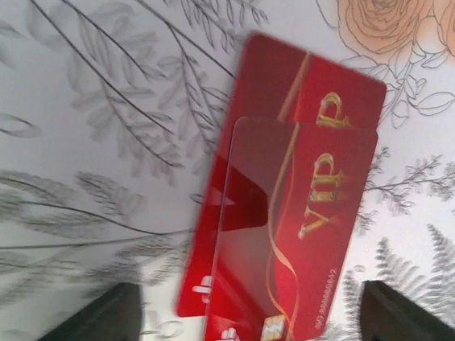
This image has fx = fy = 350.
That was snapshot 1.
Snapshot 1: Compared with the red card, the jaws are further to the left in the image.
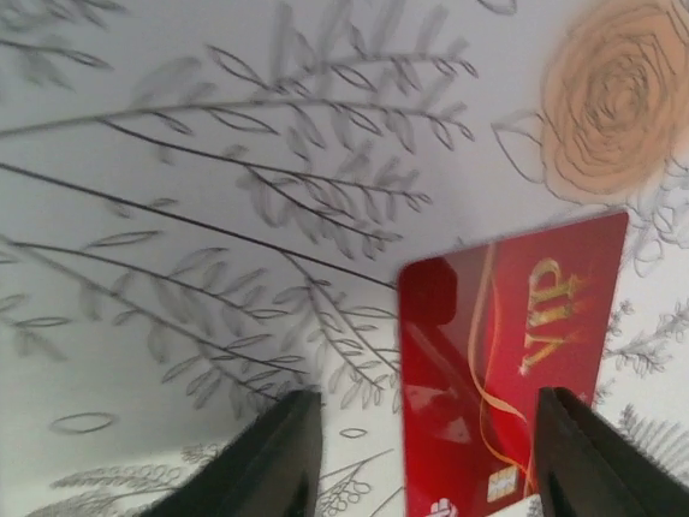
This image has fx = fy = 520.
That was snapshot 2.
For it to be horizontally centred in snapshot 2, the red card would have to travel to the left.
